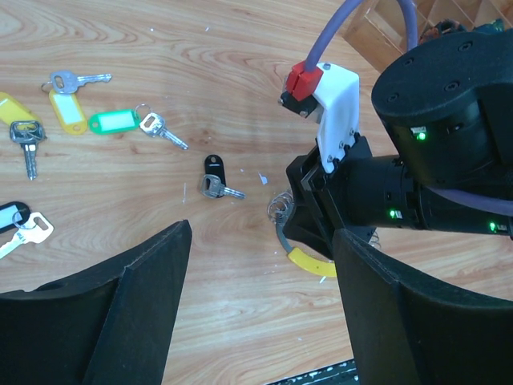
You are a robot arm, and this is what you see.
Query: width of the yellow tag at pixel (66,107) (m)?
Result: It's about 0.022 m across.
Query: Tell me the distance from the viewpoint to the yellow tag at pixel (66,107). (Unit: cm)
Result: Depth: 29.7 cm.
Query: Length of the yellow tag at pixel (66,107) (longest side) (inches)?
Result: It's 1.6 in long.
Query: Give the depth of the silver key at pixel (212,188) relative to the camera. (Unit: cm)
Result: It's about 33.9 cm away.
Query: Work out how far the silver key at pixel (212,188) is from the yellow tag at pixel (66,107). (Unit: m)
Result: Somewhere around 0.160 m.
